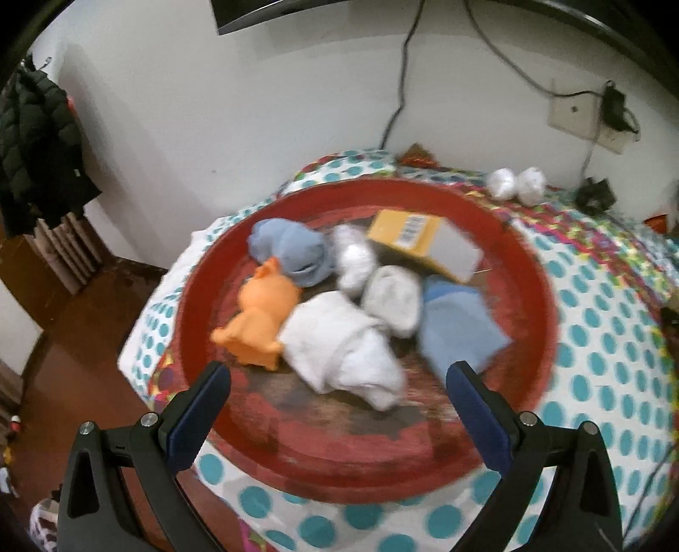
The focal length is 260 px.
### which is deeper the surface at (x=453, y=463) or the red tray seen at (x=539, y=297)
red tray seen at (x=539, y=297)

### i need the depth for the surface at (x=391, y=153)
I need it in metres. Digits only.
0.401

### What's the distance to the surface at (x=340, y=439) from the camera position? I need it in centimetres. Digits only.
15.1

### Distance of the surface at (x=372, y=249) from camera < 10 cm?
Nope

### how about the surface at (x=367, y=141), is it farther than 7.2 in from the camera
Yep

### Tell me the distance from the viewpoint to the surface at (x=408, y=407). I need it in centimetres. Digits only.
15.8

